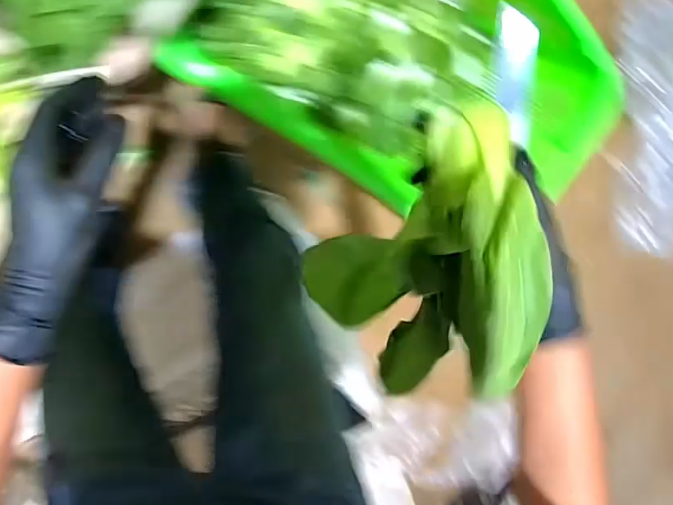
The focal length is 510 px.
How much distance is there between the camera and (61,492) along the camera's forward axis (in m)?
0.415

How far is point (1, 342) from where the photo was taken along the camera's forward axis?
231 millimetres

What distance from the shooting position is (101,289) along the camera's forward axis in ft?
2.106

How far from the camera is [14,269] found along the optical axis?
24.0 cm

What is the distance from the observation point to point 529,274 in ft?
0.878

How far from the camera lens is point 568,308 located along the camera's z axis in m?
0.348

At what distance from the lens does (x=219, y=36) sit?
760 mm

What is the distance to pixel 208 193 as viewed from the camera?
0.869 metres

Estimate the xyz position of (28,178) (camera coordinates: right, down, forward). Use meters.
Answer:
(-0.167, -0.047, 0.243)

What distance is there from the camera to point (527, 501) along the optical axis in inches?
13.42
